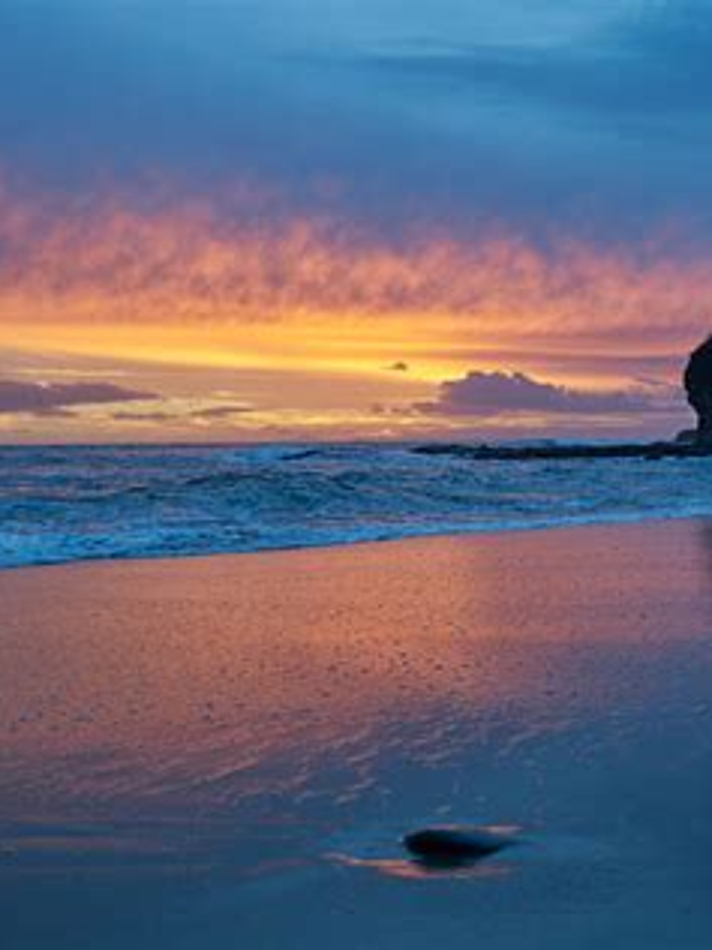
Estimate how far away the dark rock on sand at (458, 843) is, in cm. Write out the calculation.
Opposite edges: (402, 843), (513, 843)
Physical size ≈ 39.1 cm
Size in pixels = 513 - 402 = 111 px
Focal length ≈ 1190 px
Distance from the camera = focal length * physical size / size in pixels = 1190 * 39.1 / 111 = 419.2 cm
